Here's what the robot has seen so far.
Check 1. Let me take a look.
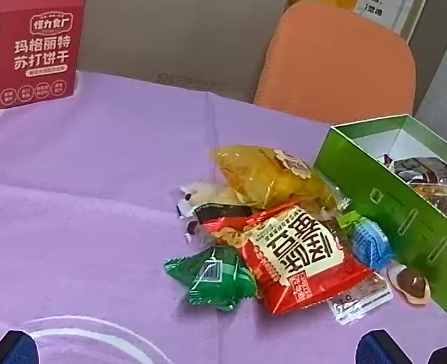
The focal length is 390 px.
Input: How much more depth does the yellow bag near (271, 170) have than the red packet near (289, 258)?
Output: Roughly 4.4 centimetres
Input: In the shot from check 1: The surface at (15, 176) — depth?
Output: Roughly 28.6 centimetres
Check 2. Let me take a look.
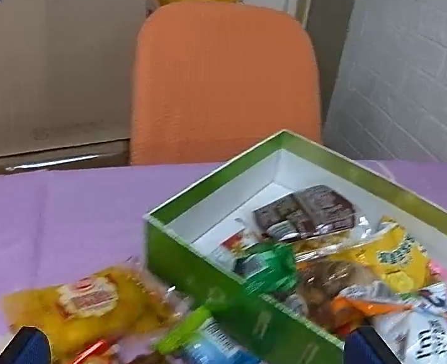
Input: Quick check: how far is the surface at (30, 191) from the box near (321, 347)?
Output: Roughly 33.3 centimetres
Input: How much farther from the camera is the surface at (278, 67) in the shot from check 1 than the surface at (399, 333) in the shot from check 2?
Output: 50.9 centimetres
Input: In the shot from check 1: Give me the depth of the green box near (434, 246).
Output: Roughly 29.7 centimetres
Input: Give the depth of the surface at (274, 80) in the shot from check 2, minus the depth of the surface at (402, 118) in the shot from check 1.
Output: 23.6 centimetres
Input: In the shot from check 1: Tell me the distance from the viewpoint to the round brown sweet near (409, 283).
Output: Roughly 29.8 centimetres
